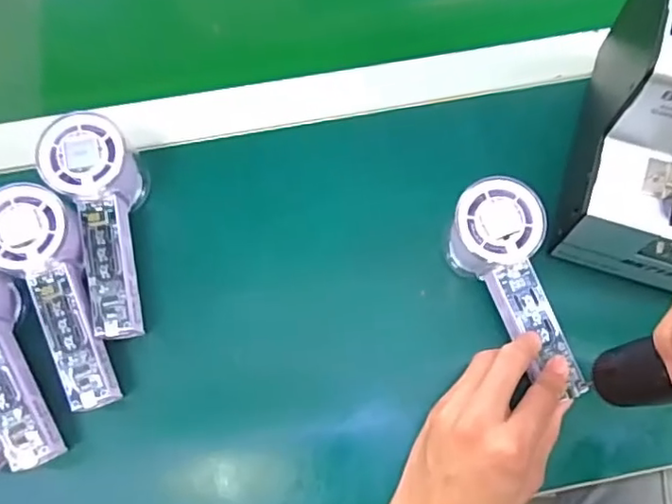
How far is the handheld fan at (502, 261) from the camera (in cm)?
40.0
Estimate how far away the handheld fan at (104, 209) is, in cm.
41.2
